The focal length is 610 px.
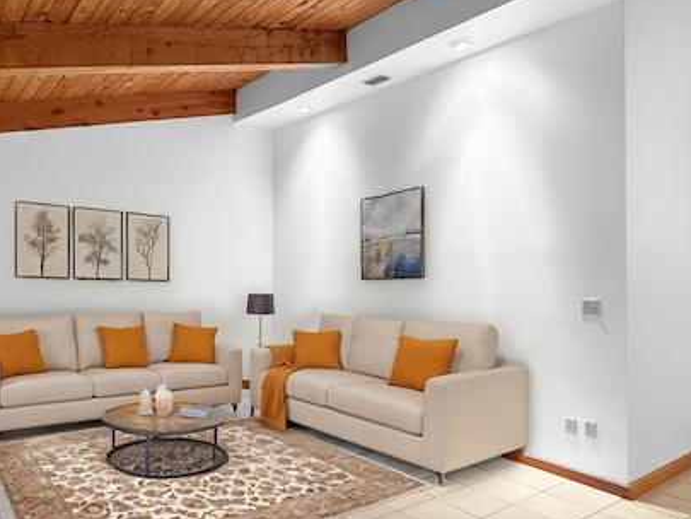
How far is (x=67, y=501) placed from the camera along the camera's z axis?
332cm

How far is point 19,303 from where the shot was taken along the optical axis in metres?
5.30

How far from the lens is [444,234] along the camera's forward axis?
5064 mm

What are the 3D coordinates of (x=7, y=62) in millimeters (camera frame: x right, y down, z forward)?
(-2105, -1232, 3536)

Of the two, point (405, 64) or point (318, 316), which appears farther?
point (318, 316)

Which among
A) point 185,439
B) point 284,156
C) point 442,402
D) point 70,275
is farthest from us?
point 284,156

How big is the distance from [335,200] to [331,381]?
2.06 meters

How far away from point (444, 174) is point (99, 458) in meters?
3.40

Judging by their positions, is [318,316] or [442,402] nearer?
[442,402]

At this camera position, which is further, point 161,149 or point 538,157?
point 161,149

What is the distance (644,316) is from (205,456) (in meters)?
2.99

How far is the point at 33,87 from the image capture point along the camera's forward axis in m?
4.85

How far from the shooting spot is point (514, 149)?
14.9ft

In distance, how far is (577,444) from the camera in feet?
13.5

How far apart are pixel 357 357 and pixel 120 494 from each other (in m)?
2.35

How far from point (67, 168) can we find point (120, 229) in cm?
78

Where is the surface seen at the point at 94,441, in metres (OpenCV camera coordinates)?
(-1.93, 1.40, 4.47)

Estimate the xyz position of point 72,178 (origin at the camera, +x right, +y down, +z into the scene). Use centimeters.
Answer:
(-266, -79, 561)

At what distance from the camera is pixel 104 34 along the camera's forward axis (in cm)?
392

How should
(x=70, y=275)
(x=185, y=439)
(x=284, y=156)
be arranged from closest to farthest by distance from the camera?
(x=185, y=439), (x=70, y=275), (x=284, y=156)

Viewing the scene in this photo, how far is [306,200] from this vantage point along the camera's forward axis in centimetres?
651

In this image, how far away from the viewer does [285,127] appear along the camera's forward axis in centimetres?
681

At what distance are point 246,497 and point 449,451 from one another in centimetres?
128
